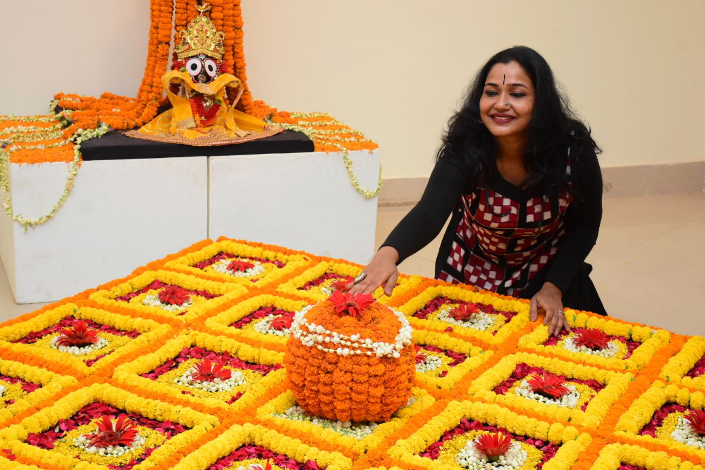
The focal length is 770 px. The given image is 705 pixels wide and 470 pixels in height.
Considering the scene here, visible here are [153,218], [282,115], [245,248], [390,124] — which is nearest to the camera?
[245,248]

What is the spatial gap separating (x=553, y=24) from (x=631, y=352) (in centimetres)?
451

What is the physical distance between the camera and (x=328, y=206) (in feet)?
14.4

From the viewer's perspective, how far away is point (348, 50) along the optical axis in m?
5.50

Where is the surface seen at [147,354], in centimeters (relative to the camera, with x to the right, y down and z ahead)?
(-53, 31, 200)

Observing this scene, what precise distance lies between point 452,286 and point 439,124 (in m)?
3.62

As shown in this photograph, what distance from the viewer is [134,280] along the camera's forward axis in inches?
96.6

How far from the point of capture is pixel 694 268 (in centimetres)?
479

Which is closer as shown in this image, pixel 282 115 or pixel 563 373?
pixel 563 373

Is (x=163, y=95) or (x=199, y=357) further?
(x=163, y=95)

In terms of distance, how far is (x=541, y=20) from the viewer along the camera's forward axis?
19.9ft

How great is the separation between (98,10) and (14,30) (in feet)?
1.61

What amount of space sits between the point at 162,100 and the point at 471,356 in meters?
2.75

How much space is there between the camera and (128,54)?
4802 millimetres

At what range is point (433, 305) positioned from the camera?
7.93 ft

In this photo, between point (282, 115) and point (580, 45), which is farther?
point (580, 45)

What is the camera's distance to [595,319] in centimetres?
227

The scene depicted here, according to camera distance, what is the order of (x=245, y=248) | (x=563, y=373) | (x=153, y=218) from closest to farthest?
(x=563, y=373)
(x=245, y=248)
(x=153, y=218)

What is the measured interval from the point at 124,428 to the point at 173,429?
11 cm

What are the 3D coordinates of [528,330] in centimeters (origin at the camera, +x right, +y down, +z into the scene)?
(50, 27, 222)

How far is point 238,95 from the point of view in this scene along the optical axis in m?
4.22

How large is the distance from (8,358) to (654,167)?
5.96 m

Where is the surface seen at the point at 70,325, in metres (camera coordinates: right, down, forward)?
(-0.80, 0.26, 2.19)
